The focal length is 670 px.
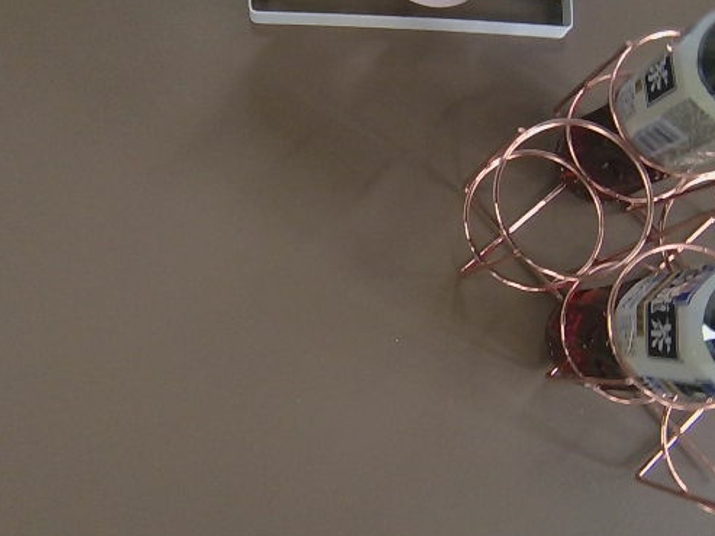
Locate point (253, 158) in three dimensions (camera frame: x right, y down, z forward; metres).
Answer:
(-0.070, -0.074, 0.454)

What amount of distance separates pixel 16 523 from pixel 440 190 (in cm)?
33.3

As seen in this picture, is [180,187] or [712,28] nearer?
[712,28]

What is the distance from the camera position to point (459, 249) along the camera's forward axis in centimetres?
46.1

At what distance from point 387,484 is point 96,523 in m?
0.17

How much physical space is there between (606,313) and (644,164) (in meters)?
0.10

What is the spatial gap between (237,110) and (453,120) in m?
0.15

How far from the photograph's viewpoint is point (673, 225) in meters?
0.48

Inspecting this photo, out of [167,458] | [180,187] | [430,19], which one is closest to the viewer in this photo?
[167,458]

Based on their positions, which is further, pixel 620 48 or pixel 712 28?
pixel 620 48

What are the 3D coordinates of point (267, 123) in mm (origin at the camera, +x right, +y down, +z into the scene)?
(-61, -99, 459)

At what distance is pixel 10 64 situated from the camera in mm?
444

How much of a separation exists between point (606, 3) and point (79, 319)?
44.2 centimetres

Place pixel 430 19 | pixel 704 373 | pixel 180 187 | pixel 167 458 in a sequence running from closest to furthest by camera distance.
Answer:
pixel 704 373 → pixel 167 458 → pixel 180 187 → pixel 430 19

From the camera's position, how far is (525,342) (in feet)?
1.50

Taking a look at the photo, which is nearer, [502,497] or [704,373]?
[704,373]

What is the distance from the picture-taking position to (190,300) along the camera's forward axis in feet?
1.42

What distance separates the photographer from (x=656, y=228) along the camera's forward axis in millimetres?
480

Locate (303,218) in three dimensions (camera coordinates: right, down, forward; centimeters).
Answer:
(-3.6, -3.4, 45.2)

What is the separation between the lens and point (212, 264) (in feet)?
1.44

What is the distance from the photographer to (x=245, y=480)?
42.0cm

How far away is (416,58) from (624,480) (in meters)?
0.32

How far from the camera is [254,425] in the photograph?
426 mm
